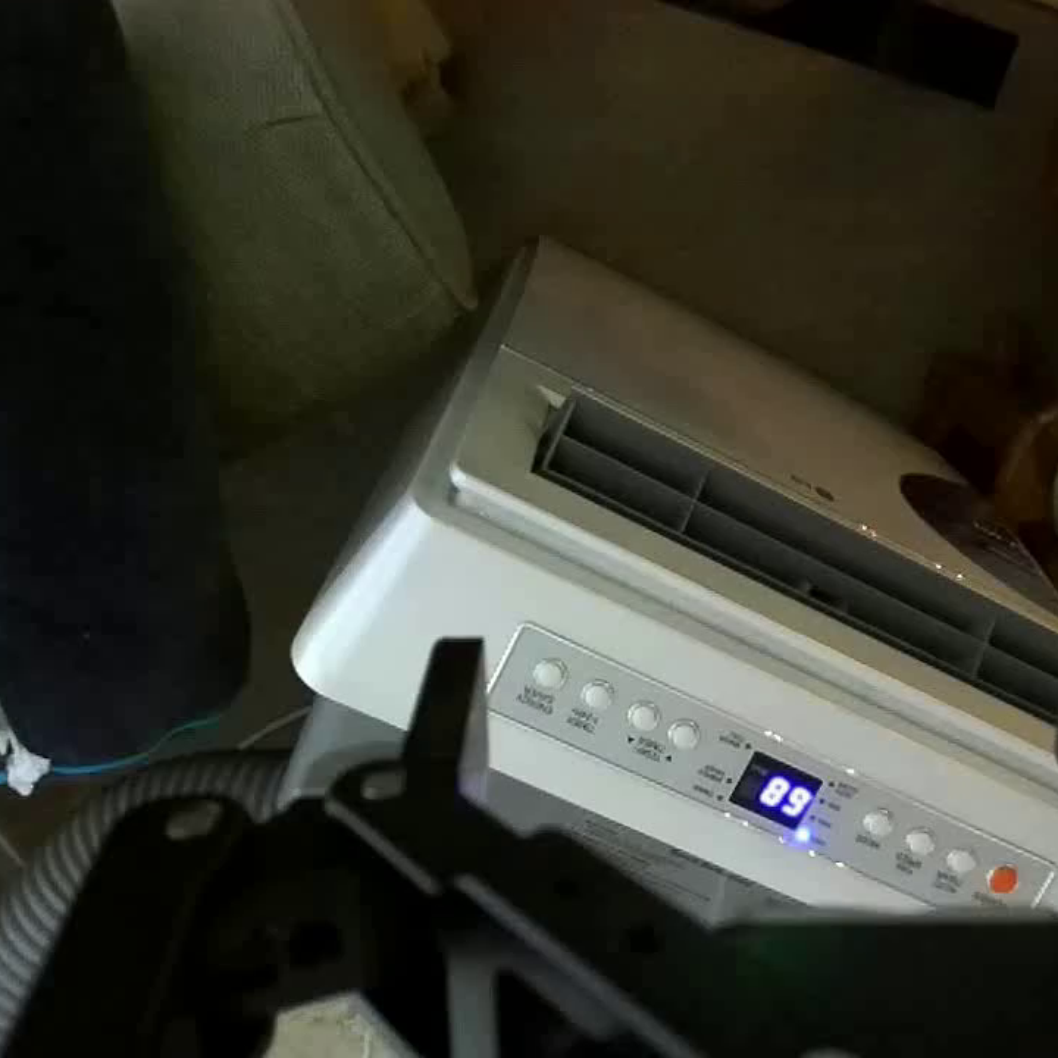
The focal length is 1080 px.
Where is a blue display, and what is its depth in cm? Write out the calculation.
Location: (778, 788)
Endpoints: (742, 776), (808, 805)
Size in pixels = √((808 - 742)² + (805 - 776)²) = 72 px
Real size ≈ 3.7 cm
Distance = focal length · real size / size in pixels = 1080 · 3.7 / 72 = 55.5 cm
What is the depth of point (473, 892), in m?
0.090
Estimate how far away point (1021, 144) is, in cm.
118.3
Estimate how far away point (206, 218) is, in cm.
56.1
